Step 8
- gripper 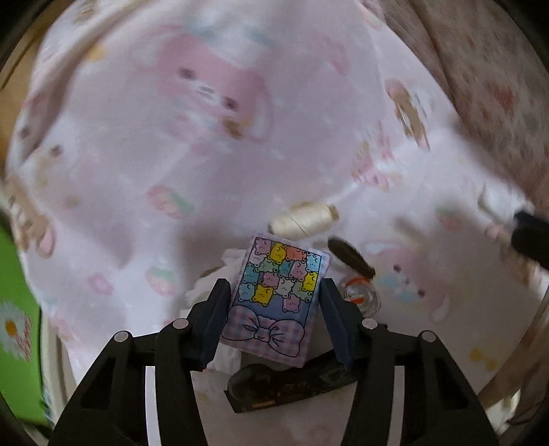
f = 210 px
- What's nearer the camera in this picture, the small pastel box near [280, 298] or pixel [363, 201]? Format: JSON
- {"result": "small pastel box near [280, 298]"}
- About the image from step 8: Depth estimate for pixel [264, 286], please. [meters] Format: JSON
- {"result_m": 0.111}
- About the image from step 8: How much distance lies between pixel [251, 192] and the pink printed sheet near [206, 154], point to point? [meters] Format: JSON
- {"result_m": 0.041}
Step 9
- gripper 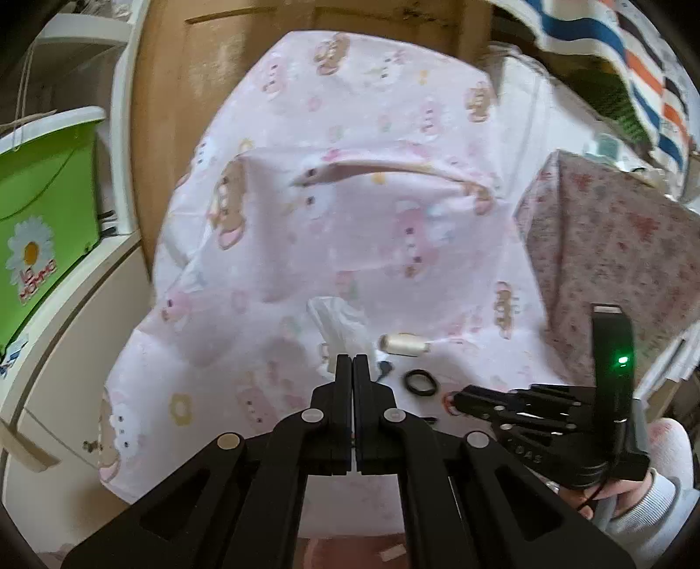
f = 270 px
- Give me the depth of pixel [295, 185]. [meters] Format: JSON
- {"result_m": 0.207}
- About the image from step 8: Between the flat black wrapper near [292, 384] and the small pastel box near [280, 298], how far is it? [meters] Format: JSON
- {"result_m": 0.062}
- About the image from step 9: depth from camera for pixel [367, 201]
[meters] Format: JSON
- {"result_m": 0.233}
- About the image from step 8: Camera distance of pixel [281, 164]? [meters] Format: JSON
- {"result_m": 0.129}
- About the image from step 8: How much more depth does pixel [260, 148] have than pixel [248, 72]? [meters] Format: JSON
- {"result_m": 0.035}
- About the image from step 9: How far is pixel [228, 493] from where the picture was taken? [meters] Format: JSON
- {"result_m": 0.047}
